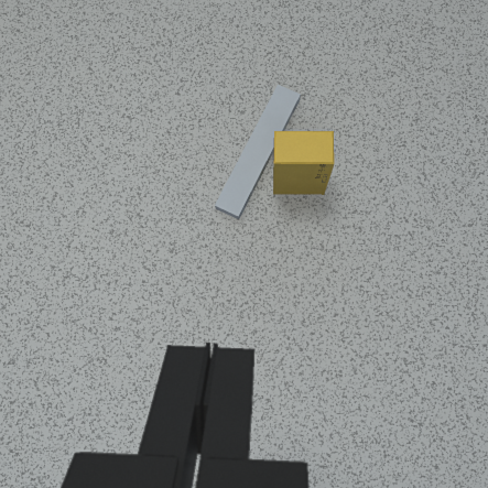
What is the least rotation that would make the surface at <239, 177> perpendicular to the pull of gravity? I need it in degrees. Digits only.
0

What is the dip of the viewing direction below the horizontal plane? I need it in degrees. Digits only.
76

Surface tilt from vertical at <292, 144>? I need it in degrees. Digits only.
90

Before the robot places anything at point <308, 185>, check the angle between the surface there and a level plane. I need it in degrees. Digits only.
90

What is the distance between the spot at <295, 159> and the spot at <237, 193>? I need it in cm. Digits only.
5

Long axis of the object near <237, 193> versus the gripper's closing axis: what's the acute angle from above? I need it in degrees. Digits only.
67

